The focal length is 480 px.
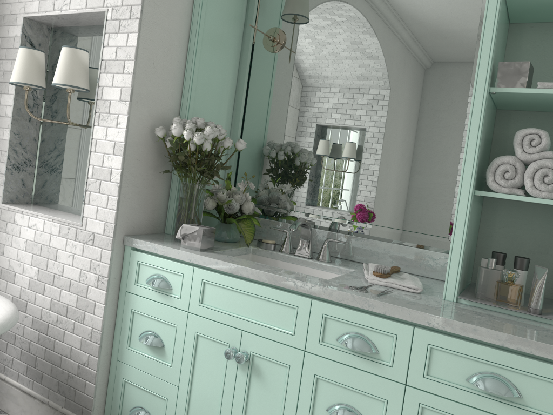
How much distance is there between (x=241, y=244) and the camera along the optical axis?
262cm

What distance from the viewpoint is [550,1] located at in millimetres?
1946

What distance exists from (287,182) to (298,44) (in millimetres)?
805

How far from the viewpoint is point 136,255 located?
2366 millimetres

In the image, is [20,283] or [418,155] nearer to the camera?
[418,155]

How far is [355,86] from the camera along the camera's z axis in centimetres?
260

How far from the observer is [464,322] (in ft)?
5.32

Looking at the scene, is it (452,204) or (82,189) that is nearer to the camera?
(452,204)

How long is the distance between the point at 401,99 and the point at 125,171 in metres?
1.45

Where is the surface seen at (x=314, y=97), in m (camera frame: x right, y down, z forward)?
(0.21, -0.51, 2.72)

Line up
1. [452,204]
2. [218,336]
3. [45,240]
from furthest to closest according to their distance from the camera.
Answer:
[45,240] → [452,204] → [218,336]

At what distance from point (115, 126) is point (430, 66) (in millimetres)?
1597

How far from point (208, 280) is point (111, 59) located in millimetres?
1201

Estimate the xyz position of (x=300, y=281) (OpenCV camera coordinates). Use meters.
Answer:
(0.10, 0.38, 1.92)

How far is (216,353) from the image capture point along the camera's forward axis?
212 cm

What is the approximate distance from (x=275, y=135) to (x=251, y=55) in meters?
0.53

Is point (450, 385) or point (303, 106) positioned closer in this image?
point (450, 385)

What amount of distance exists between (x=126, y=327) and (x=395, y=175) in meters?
1.56

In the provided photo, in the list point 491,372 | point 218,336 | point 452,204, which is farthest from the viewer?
point 452,204

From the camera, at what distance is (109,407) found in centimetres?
242

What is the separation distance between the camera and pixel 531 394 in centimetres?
152

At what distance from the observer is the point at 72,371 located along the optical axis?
245cm

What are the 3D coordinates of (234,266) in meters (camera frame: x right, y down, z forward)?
(-0.18, 0.34, 2.07)
